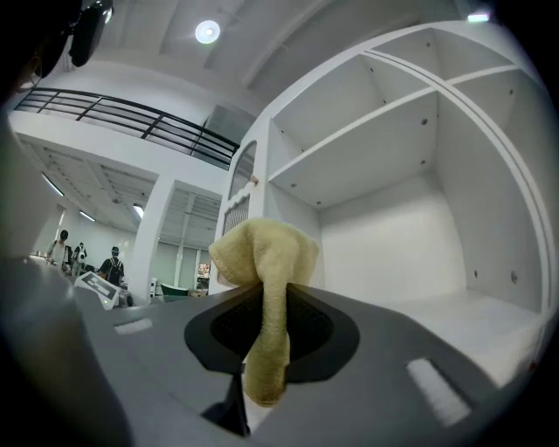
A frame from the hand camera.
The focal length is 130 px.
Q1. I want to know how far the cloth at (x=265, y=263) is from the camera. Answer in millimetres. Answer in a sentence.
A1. The cloth at (x=265, y=263) has a depth from the camera of 100 mm.

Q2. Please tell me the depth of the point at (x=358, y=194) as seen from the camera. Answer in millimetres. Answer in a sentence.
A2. The point at (x=358, y=194) sits 363 mm from the camera.

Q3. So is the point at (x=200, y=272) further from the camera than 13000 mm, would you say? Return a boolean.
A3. False

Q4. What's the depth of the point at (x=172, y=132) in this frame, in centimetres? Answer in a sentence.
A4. The camera is separated from the point at (x=172, y=132) by 164.0 cm.

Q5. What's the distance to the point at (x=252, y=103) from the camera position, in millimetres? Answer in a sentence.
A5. Along the camera's viewing axis, the point at (x=252, y=103) is 2351 mm out.

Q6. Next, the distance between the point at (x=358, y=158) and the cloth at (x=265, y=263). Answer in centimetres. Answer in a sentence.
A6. From the point at (x=358, y=158) to the cloth at (x=265, y=263) it is 27.8 cm.

